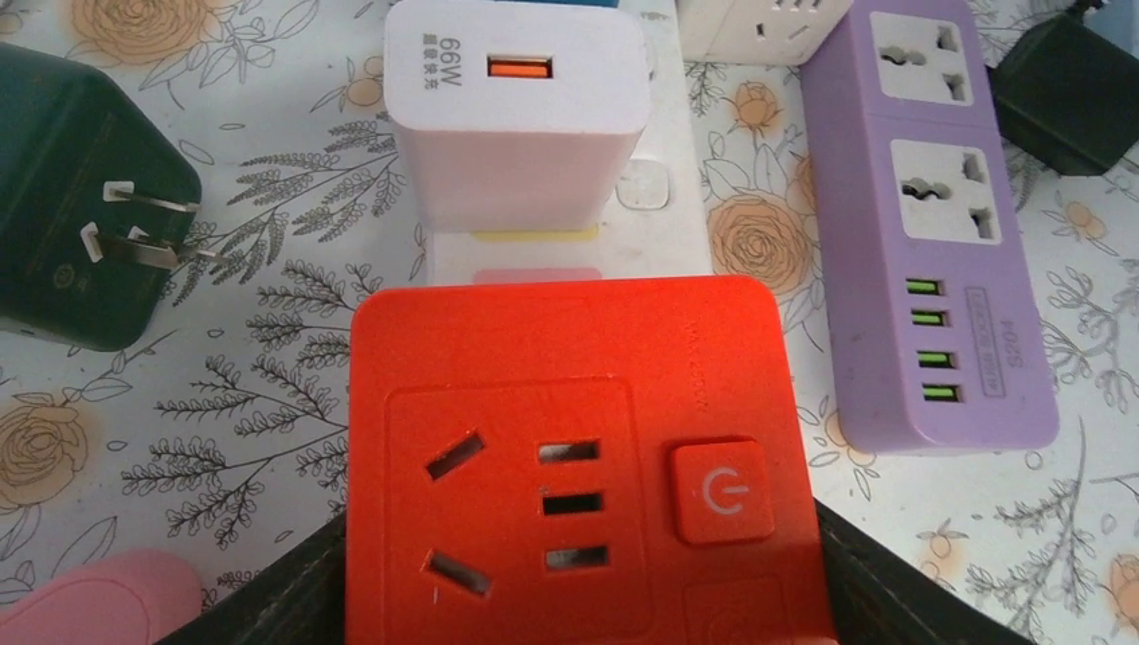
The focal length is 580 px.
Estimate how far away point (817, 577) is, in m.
0.07
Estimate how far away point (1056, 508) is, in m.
0.19
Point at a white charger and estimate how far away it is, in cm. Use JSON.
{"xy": [519, 114], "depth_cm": 10.7}
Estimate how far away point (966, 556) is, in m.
0.18
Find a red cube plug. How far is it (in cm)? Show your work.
Location: (564, 472)
Opposite edges: (349, 460), (805, 460)
Apparent span = 805 − 349 = 456 px
Real span ≈ 5.8 cm
Depth = focal length × real span / apparent span = 580 × 5.8 / 456 = 7.4 cm
